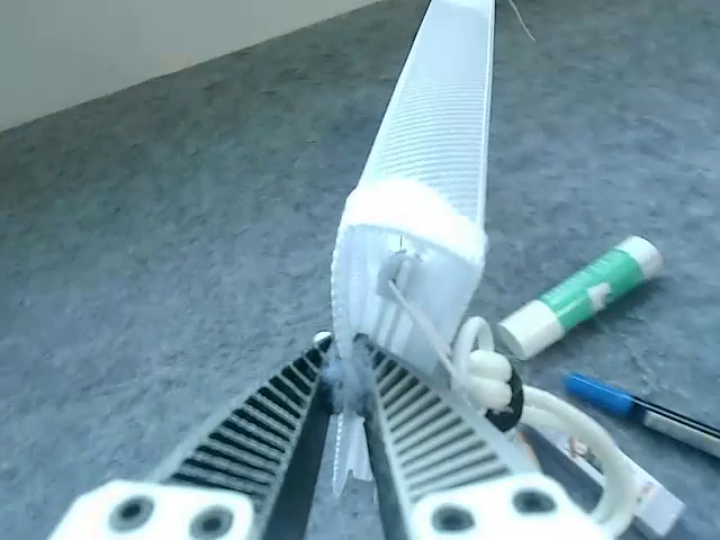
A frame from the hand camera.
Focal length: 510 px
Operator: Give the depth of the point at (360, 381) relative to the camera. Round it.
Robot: Approx. 12 cm.
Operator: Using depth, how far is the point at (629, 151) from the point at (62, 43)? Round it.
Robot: Approx. 43 cm.
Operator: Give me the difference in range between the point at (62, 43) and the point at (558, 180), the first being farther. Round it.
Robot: Approx. 13 cm.
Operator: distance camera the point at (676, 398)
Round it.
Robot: Approx. 21 cm.
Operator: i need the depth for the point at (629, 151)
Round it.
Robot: Approx. 29 cm.
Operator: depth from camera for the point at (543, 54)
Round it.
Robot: Approx. 35 cm.
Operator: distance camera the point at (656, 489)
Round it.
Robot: Approx. 19 cm.
